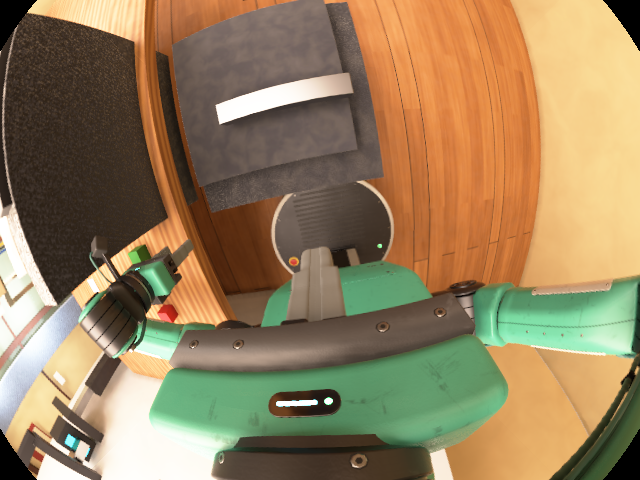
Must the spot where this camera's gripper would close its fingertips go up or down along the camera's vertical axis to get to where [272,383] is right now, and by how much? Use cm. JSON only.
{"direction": "down", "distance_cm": 2.6}

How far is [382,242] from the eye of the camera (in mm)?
1032

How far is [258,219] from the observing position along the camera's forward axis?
49.53 inches

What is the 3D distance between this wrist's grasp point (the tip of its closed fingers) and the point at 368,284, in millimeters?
294

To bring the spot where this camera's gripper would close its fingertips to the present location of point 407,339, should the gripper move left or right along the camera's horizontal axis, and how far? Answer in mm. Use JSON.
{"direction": "right", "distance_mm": 28}

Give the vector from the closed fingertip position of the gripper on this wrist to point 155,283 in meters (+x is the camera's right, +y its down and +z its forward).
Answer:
(-0.238, 0.049, 0.097)

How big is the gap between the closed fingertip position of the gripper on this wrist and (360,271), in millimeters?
345

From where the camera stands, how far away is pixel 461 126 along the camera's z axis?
1.024 meters

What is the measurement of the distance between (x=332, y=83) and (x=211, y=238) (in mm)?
1202

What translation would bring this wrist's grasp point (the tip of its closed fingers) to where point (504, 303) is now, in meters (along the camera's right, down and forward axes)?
(0.294, 0.086, 0.096)

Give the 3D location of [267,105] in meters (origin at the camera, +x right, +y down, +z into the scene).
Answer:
(-0.111, -0.284, 0.405)

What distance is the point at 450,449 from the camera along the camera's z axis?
0.818m

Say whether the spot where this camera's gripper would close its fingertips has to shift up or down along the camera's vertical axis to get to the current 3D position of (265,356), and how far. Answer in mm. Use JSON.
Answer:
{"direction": "down", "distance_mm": 23}

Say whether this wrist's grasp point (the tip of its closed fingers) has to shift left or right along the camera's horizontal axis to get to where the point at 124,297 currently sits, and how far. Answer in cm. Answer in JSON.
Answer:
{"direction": "left", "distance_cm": 26.7}

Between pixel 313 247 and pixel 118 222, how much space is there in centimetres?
81.9

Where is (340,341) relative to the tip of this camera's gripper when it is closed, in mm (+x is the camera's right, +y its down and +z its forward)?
(8, 17, -99)

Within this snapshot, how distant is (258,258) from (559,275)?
231.7 centimetres

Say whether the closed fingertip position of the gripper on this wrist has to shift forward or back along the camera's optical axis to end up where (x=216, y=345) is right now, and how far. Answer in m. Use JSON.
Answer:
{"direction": "back", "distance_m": 0.094}

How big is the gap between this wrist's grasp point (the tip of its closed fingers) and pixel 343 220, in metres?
0.833

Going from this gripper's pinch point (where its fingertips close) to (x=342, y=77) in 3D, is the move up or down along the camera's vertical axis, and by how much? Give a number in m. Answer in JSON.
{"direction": "up", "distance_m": 0.355}
